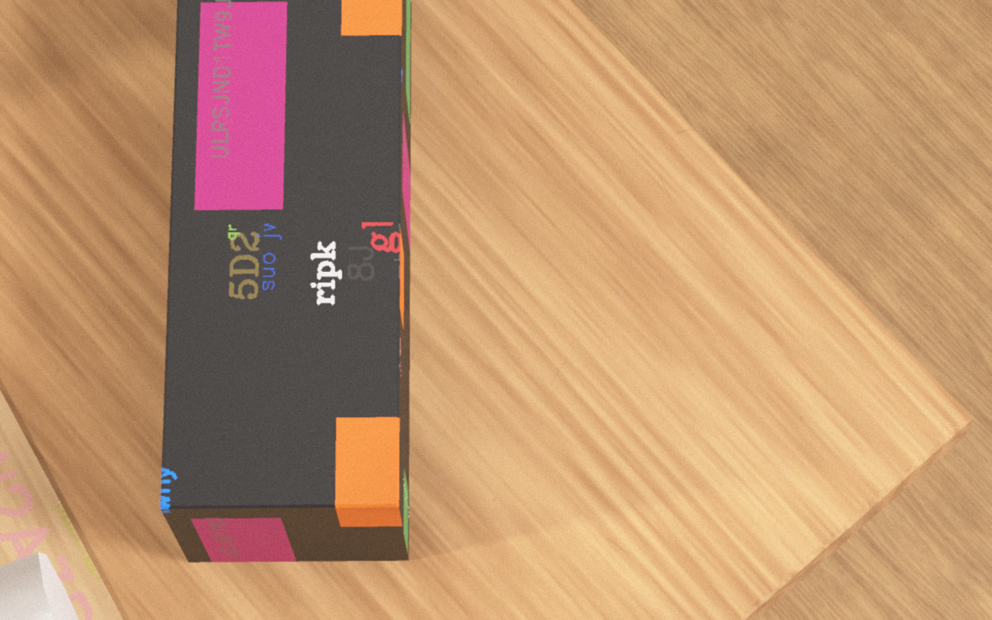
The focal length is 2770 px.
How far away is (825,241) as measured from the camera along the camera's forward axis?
1.853 metres

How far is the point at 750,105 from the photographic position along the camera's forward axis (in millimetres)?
1884

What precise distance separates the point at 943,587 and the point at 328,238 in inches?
40.31

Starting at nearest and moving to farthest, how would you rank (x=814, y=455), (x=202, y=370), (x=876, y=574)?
(x=202, y=370) < (x=814, y=455) < (x=876, y=574)

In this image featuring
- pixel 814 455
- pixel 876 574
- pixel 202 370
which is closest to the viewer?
pixel 202 370

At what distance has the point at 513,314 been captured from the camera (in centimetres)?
90.1

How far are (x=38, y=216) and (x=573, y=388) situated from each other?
0.609 feet

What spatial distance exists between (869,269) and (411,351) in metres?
0.990

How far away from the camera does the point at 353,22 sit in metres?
0.855

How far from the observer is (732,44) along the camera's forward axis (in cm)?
189.8

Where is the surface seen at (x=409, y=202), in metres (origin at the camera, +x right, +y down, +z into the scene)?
(-0.028, -0.035, 0.904)

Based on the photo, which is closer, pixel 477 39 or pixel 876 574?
pixel 477 39

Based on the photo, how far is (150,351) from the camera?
0.898 metres

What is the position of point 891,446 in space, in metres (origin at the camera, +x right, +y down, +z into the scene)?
(0.126, 0.043, 0.885)

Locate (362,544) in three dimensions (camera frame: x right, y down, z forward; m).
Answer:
(-0.041, 0.072, 0.853)

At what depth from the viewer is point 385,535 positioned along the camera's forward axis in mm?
841

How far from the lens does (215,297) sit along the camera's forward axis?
0.828 m

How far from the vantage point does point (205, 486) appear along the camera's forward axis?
810 millimetres

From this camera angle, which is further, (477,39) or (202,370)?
(477,39)

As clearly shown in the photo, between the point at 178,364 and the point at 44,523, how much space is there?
92mm

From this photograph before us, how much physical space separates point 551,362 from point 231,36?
14.8cm

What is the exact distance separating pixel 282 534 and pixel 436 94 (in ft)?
0.557
